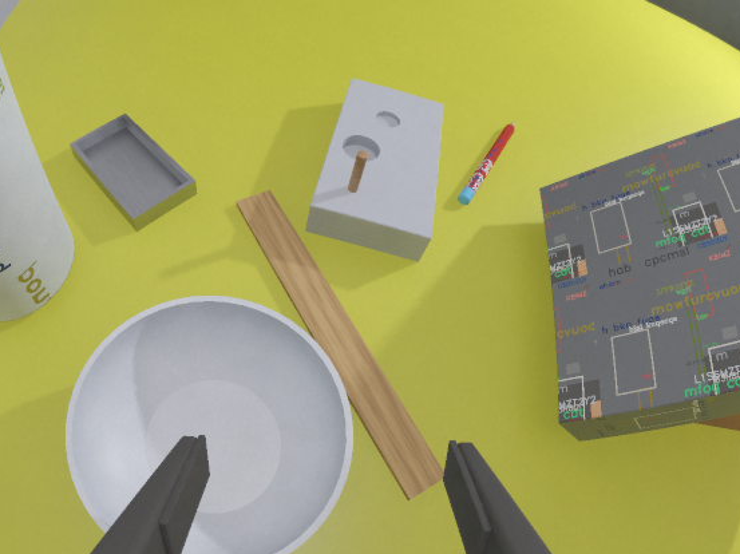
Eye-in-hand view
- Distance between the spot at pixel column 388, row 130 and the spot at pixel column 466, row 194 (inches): 2.3
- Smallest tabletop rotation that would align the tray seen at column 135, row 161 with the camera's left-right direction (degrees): 43
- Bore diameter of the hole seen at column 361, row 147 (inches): 0.8
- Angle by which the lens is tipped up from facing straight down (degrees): 34
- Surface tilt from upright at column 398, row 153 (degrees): 90
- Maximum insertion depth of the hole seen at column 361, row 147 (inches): 0.3
